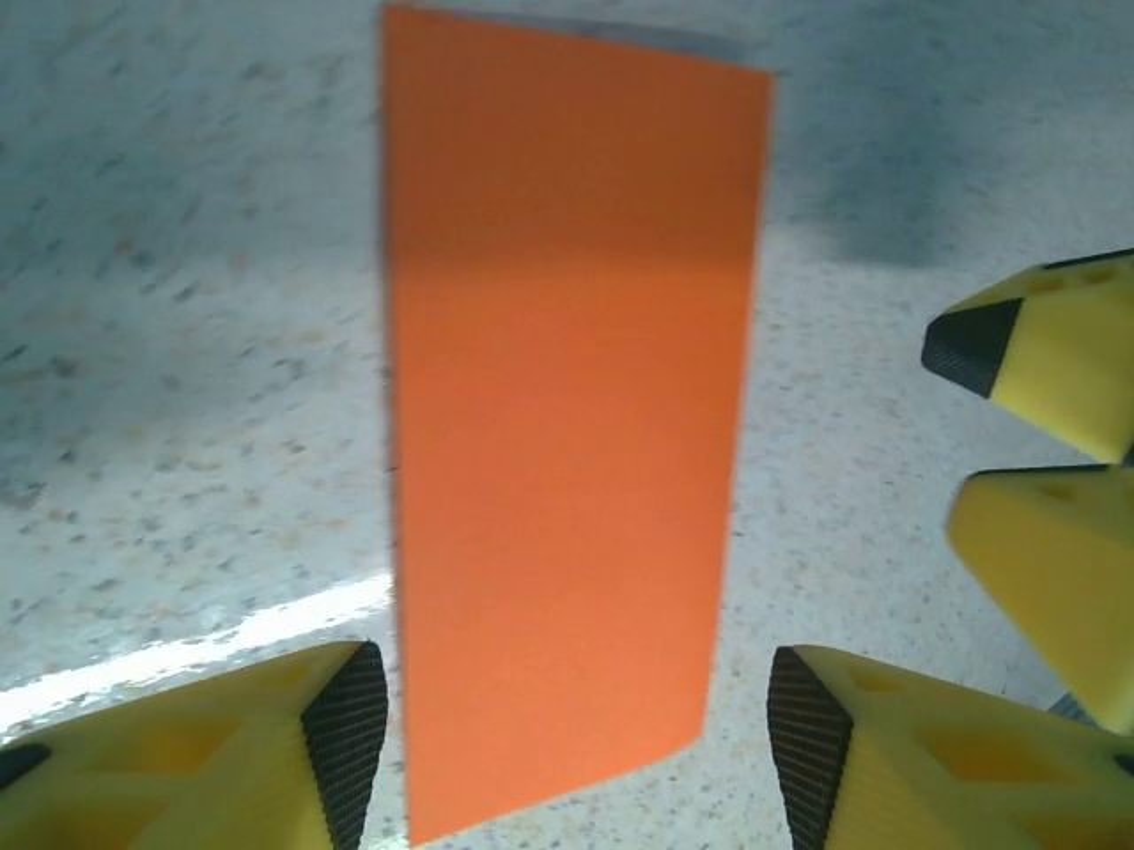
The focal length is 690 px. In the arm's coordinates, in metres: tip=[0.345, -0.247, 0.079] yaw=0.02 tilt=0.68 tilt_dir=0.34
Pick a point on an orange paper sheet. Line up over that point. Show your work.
Orange paper sheet: pixel (573, 177)
Where the gripper would land: (380, 515)
Error right in the image ≈ 0.049 m
Error up in the image ≈ 0.069 m
Image right, in the arm's axes = (cos(yaw), sin(yaw)) = (cos(0.02), sin(0.02)) = (1.000, 0.020)
Image up, in the arm's axes = (-sin(yaw), cos(yaw)) = (-0.020, 1.000)
Move = error right × image right + error up × image up = 0.049 × (1.000, 0.020) + 0.069 × (-0.020, 1.000) = (0.048, 0.070) m
Goal = tip + move = (0.345, -0.247) + (0.048, 0.070) = (0.393, -0.177) m
Length of the move = √(0.048² + 0.070²) = 0.085 m
Lined up already (within 0.02 m)? 0.085 ≥ 0.02, so no
